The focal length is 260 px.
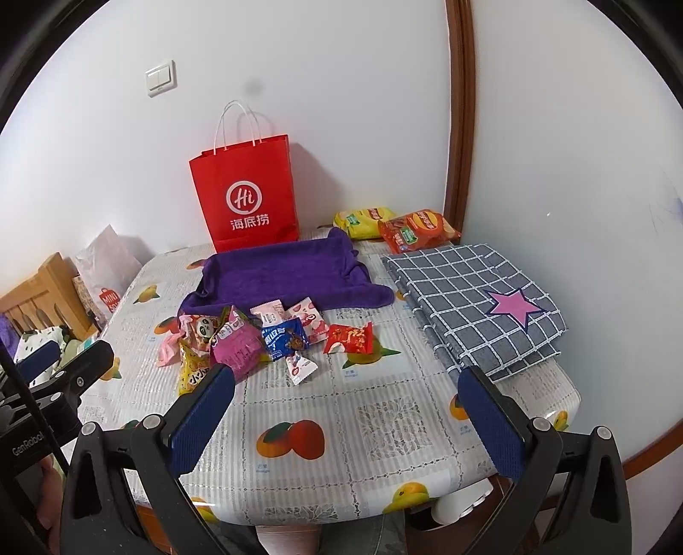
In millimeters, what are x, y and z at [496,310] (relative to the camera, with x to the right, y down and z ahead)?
(251, 34, 390)

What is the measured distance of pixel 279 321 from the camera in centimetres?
38.7

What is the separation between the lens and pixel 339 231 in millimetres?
607

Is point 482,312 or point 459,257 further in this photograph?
point 459,257

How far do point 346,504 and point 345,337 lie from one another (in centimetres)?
23.1

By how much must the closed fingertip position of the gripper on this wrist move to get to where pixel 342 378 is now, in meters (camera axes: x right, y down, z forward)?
(-0.007, 0.083, 0.212)

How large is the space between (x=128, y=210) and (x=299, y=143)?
56.8 cm

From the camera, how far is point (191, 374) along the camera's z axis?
304 millimetres

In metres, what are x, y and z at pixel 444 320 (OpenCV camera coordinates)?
(0.148, 0.046, 0.377)

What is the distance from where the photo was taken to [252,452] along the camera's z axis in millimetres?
255

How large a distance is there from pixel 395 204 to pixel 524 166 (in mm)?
407

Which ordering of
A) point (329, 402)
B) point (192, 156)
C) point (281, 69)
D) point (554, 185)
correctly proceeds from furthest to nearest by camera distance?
point (192, 156) → point (281, 69) → point (554, 185) → point (329, 402)

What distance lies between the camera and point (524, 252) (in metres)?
0.517

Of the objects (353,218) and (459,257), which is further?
(353,218)

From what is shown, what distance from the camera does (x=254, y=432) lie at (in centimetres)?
27.7

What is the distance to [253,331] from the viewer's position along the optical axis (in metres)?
0.357

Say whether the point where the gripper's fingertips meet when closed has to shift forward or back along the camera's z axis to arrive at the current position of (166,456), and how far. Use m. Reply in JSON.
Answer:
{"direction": "back", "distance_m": 0.076}

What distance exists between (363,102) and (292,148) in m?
0.226

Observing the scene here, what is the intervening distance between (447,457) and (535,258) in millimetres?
475

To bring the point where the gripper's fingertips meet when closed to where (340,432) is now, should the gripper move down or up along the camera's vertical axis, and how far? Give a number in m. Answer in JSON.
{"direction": "down", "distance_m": 0.133}

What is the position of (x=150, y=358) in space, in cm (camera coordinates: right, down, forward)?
(-35.6, 12.3, 36.5)

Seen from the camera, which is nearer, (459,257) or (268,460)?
(268,460)

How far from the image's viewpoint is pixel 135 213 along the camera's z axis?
1.927 feet

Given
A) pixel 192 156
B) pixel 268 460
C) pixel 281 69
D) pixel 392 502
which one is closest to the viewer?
pixel 392 502

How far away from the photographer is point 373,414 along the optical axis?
29.7cm

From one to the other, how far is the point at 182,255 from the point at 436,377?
0.730 metres

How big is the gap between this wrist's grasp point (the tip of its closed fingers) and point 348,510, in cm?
21.2
